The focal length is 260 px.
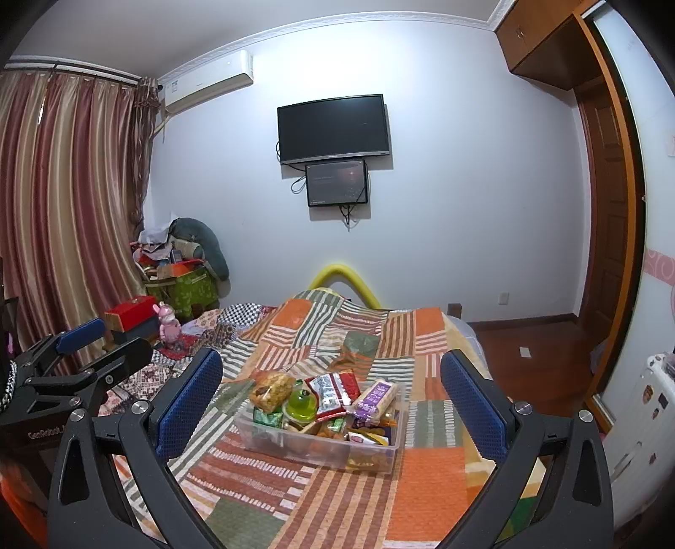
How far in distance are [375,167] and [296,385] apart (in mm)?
1519

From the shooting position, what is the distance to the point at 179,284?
1.567 meters

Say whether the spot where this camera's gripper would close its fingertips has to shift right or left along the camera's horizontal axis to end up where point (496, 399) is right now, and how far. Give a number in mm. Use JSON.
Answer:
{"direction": "right", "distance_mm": 56}

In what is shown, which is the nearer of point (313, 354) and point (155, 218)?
point (313, 354)

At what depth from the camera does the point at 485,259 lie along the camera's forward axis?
1.616 m

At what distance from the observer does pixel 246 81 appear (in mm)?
1482

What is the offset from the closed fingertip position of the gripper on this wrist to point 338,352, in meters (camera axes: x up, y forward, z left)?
(-0.178, 0.638, -0.024)

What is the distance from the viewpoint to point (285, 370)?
64.1 centimetres

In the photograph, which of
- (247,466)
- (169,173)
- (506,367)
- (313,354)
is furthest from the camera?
(169,173)

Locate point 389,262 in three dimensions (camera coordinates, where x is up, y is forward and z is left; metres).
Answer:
(0.130, 1.749, -0.405)

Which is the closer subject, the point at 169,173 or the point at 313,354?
the point at 313,354

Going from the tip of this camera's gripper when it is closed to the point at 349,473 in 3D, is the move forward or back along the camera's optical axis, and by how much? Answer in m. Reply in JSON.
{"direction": "forward", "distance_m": 0.181}

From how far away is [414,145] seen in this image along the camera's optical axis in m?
1.484

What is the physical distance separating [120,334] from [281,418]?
1.093 metres

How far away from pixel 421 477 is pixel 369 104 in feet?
5.962

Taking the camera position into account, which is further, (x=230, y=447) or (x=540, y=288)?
(x=540, y=288)

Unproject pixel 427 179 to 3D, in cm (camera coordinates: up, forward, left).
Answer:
(66.4, 153.9, -63.8)

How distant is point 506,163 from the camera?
1381 mm

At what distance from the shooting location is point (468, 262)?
164.6 cm

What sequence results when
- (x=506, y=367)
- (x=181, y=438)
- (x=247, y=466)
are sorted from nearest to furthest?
(x=181, y=438) → (x=247, y=466) → (x=506, y=367)

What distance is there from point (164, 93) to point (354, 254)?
7.796 feet

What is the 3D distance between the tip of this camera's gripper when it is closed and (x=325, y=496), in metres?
0.290

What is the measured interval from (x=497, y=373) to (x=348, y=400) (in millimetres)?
1352

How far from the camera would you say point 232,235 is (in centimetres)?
188.7

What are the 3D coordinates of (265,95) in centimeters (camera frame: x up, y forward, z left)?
(137.7, 153.7, 48.2)

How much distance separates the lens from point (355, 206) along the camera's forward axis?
5.511 ft

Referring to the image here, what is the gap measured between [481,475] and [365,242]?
1584 mm
